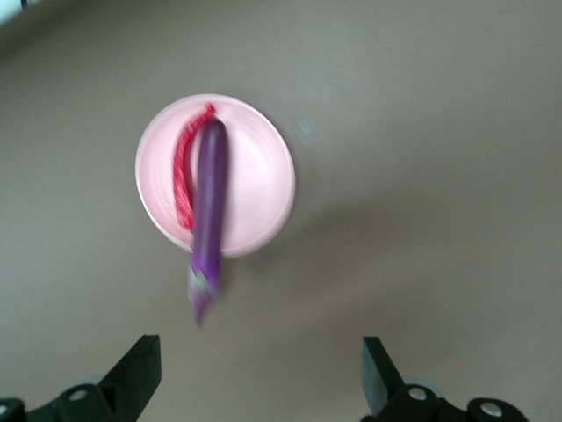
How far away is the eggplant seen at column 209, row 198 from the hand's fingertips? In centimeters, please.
Approximately 27.6 centimeters.
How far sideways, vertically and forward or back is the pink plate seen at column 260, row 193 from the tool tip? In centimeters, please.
2.1 centimeters to the left, 6.5 centimeters up, 28.6 centimeters forward.
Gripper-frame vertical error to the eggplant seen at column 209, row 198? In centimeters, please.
6.0 centimeters up.
